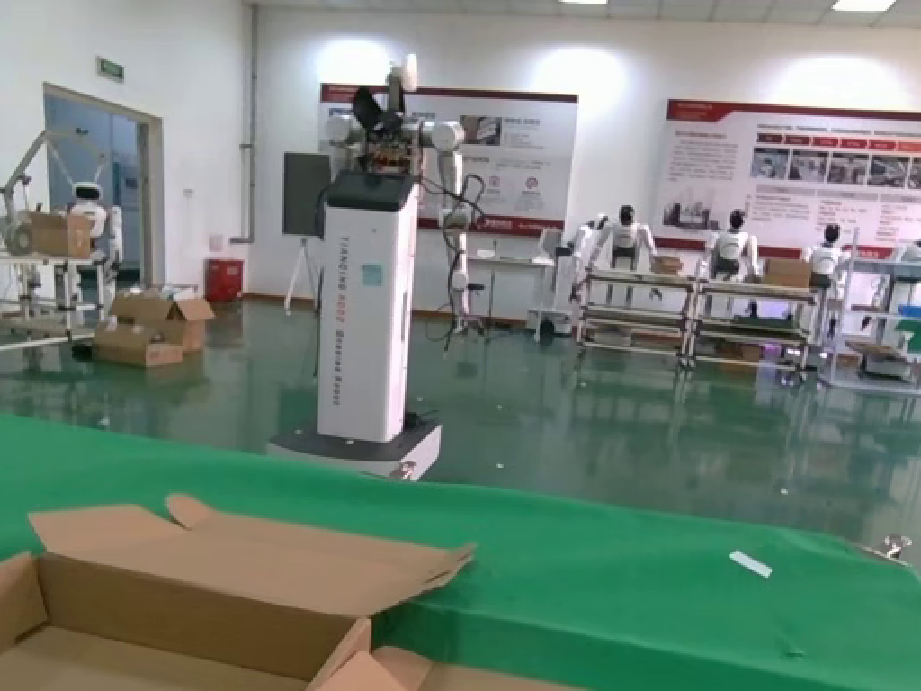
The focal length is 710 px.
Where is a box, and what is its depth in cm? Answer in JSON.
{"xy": [788, 274], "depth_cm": 571.9}
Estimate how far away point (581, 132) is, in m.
6.276
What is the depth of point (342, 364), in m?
2.580
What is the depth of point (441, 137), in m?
2.542
